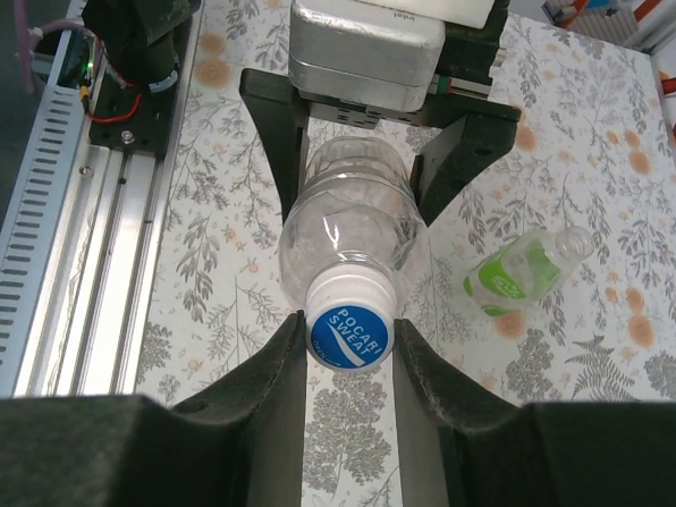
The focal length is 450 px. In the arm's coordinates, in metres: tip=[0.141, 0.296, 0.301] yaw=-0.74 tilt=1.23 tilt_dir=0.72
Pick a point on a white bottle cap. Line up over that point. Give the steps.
White bottle cap: pixel (348, 327)
Going straight down, the gripper lands at: (353, 327)
Gap right in the picture ≈ -0.004 m
Gap up in the picture ≈ -0.001 m
Picture right, in the arm's axes = (cos(yaw), sin(yaw)) = (cos(-0.74), sin(-0.74)) = (0.738, -0.674)
Picture up, in the arm's axes = (-sin(yaw), cos(yaw)) = (0.674, 0.738)
Move = gap right × picture right + gap up × picture up = -0.004 × (0.738, -0.674) + (-0.001) × (0.674, 0.738) = (-0.004, 0.002) m
Target = tip + move = (0.141, 0.296) + (-0.004, 0.002) = (0.137, 0.298) m
Length of the move = √((-0.004)² + 0.002²) = 0.004 m
Already lined up (within 0.02 m)? 0.004 < 0.02, so yes
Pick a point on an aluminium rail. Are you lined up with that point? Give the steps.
Aluminium rail: pixel (61, 227)
Going straight down, the gripper lands at: (353, 327)
Gap right in the picture ≈ -0.192 m
Gap up in the picture ≈ 0.143 m
Picture right, in the arm's axes = (cos(yaw), sin(yaw)) = (cos(-0.74), sin(-0.74)) = (0.738, -0.674)
Picture up, in the arm's axes = (-sin(yaw), cos(yaw)) = (0.674, 0.738)
Move = gap right × picture right + gap up × picture up = -0.192 × (0.738, -0.674) + 0.143 × (0.674, 0.738) = (-0.045, 0.235) m
Target = tip + move = (0.141, 0.296) + (-0.045, 0.235) = (0.096, 0.531) m
Length of the move = √((-0.045)² + 0.235²) = 0.239 m
Lined up (within 0.02 m)? 0.239 ≥ 0.02, so no
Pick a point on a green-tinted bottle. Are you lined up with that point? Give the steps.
Green-tinted bottle: pixel (517, 272)
Going straight down, the gripper lands at: (353, 327)
Gap right in the picture ≈ 0.210 m
Gap up in the picture ≈ 0.104 m
Picture right, in the arm's axes = (cos(yaw), sin(yaw)) = (cos(-0.74), sin(-0.74)) = (0.738, -0.674)
Picture up, in the arm's axes = (-sin(yaw), cos(yaw)) = (0.674, 0.738)
Move = gap right × picture right + gap up × picture up = 0.210 × (0.738, -0.674) + 0.104 × (0.674, 0.738) = (0.225, -0.065) m
Target = tip + move = (0.141, 0.296) + (0.225, -0.065) = (0.366, 0.231) m
Length of the move = √(0.225² + (-0.065)²) = 0.234 m
Lined up (within 0.02 m)? 0.234 ≥ 0.02, so no
